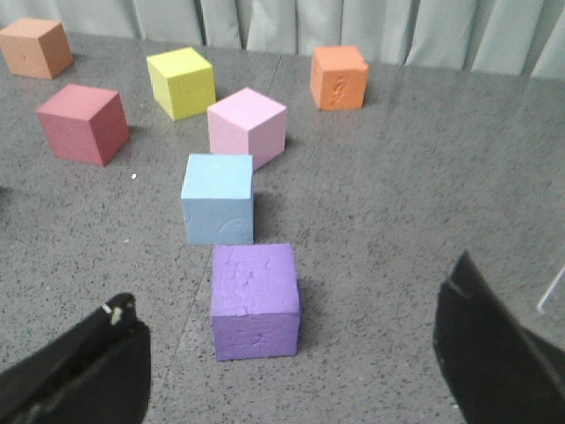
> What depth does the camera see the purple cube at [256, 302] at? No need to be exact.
0.29 m
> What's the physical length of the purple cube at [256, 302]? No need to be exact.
0.08 m
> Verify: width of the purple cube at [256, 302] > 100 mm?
No
